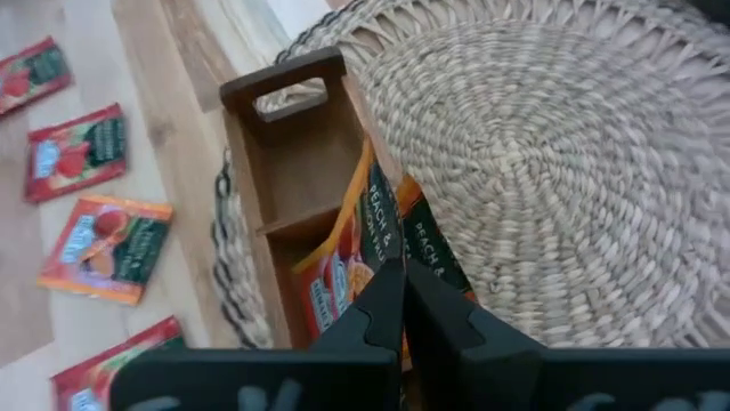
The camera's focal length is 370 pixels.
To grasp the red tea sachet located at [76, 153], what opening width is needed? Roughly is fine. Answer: roughly 74 mm
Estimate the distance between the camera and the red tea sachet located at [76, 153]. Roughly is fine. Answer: roughly 271 mm
